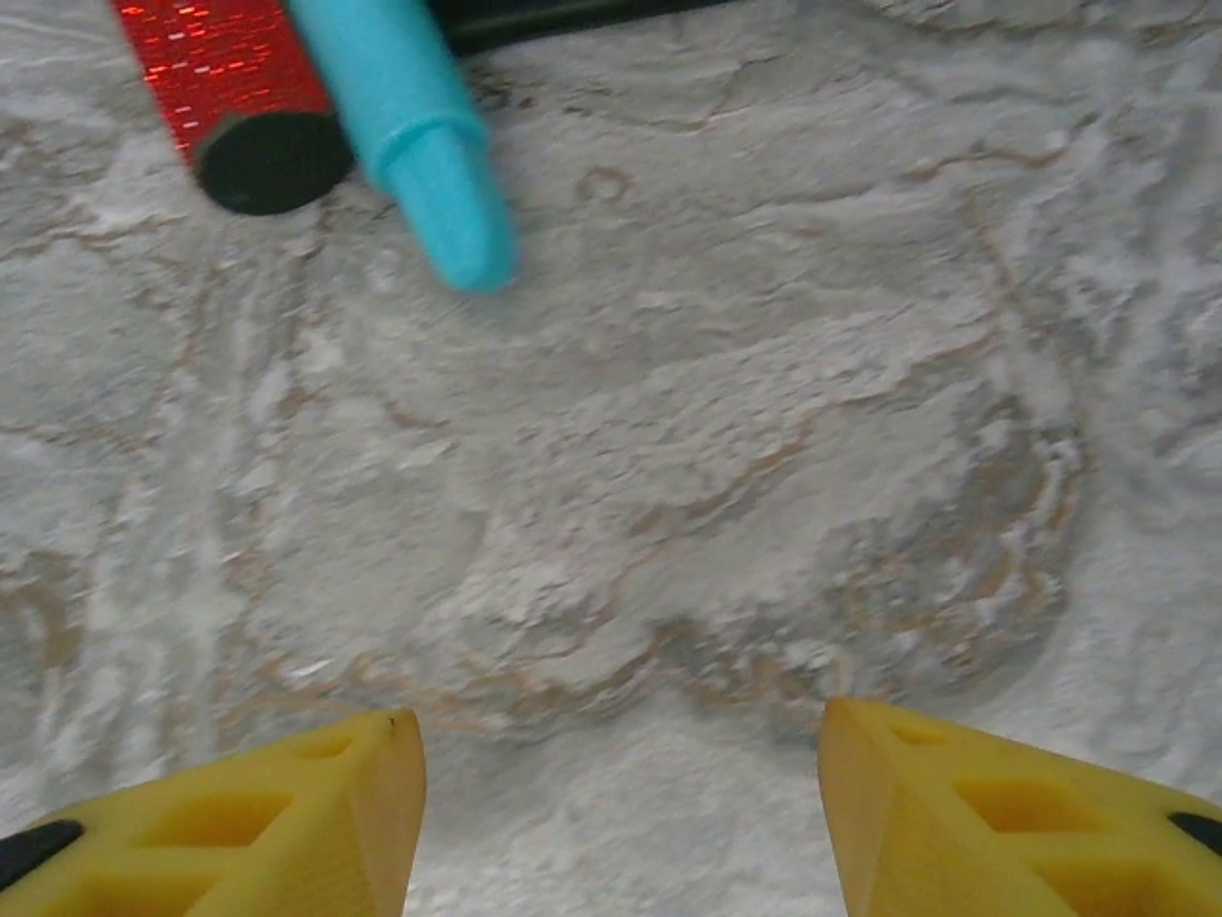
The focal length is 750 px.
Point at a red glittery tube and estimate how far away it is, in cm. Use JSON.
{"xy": [235, 85], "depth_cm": 17.1}
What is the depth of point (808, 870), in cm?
16.6
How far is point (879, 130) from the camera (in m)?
0.20
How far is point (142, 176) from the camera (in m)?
0.21
